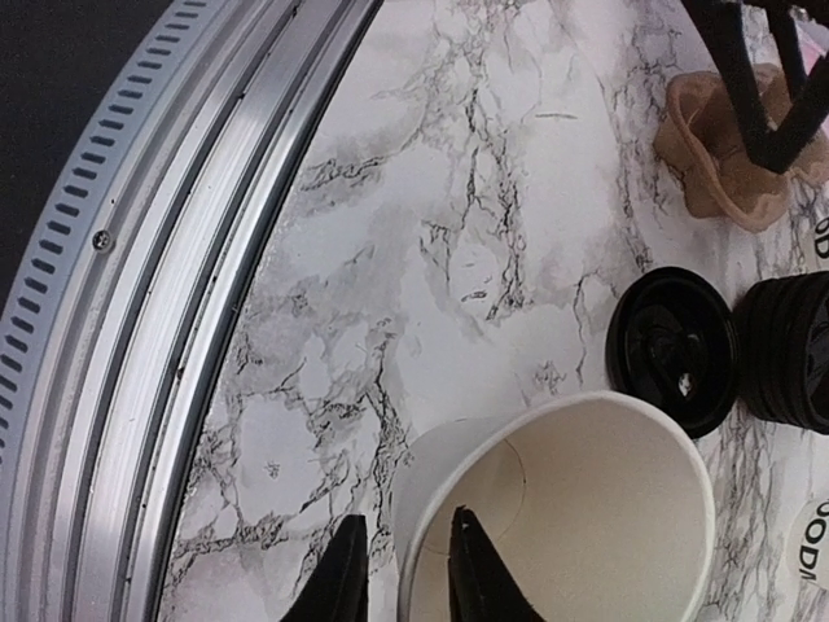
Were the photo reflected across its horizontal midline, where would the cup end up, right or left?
Right.

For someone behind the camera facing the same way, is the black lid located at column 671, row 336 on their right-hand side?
Yes.

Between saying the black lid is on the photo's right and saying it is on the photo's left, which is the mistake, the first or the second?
The second.

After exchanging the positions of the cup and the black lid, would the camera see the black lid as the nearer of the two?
Yes.

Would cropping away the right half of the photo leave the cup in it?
No.

